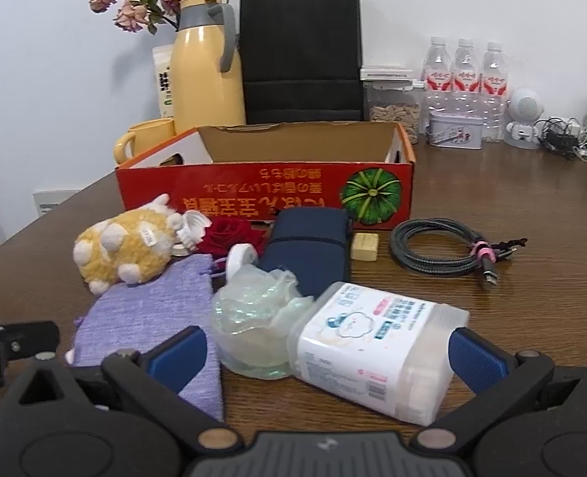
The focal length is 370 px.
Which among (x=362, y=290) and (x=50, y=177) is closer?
(x=362, y=290)

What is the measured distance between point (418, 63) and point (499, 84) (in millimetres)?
188

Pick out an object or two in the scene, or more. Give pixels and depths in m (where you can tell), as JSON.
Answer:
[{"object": "open red cardboard box", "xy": [268, 191], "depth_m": 0.369}, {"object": "coiled braided cable", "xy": [443, 254]}, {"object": "yellow jug", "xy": [203, 81], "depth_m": 0.614}, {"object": "small yellow block", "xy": [364, 246], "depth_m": 0.320}, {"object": "crumpled clear plastic bag", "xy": [253, 321]}, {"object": "white wipes container", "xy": [378, 351], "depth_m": 0.167}]

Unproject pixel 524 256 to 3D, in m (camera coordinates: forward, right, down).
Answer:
(0.305, 0.218, 0.017)

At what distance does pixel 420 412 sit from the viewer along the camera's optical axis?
15.7 cm

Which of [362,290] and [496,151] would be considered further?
[496,151]

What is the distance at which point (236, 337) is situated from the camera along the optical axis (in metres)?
0.19

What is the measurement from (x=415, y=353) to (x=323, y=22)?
2.238 feet

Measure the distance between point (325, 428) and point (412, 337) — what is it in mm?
66

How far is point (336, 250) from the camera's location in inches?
11.27

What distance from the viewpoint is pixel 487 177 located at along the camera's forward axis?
1.678 feet

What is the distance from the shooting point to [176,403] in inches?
2.64

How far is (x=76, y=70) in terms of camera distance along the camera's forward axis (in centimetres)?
93.7

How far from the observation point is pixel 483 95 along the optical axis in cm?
67.6

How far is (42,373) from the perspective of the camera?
71mm

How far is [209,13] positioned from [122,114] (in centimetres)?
52.5

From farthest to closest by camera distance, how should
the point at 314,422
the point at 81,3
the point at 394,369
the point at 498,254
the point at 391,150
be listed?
1. the point at 81,3
2. the point at 391,150
3. the point at 498,254
4. the point at 314,422
5. the point at 394,369

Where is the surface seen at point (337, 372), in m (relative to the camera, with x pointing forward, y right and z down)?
(0.176, 0.021, 0.067)
